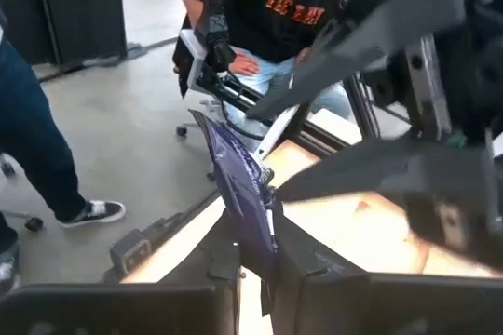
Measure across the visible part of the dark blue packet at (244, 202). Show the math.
Actual size: about 1.3 cm
Opposite edges: (226, 209), (273, 193)
Size in the image = sqrt((273 - 226)^2 + (209 - 193)^2) = 50 px
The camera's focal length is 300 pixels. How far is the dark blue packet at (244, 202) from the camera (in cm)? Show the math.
Depth = focal length * actual size / size in the image = 300 * 1.3 / 50 = 7.8 cm
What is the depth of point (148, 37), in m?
2.786
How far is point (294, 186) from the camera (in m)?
0.120
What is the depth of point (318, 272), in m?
0.062
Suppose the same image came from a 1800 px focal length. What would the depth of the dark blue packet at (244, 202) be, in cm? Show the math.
Depth = focal length * actual size / size in the image = 1800 * 1.3 / 50 = 46.8 cm
